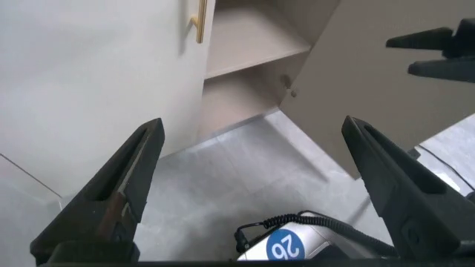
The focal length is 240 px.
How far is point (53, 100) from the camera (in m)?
0.395
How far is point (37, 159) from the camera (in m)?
0.494
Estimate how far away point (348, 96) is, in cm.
71.2
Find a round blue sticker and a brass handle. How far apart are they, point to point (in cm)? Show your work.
Round blue sticker: at (284, 247), depth ≈ 55.8 cm
Brass handle: at (198, 21), depth ≈ 39.3 cm
Gap across the image ≈ 47.9 cm
Depth gap = 55.8 - 39.3 = 16.5 cm
Total distance = √(gap across the image² + depth gap²) = √(47.9² + 16.5²) = 50.7 cm
